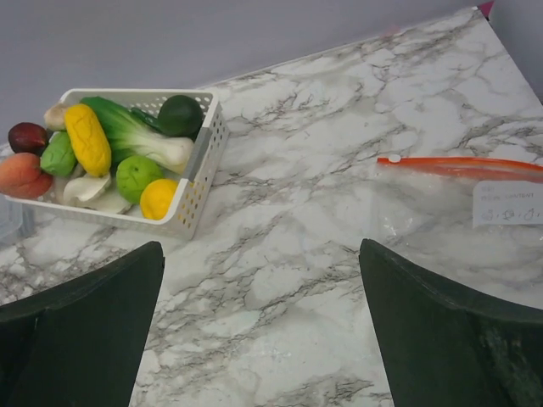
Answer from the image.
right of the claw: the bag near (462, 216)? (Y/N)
Y.

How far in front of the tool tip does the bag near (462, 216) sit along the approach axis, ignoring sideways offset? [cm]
16.4

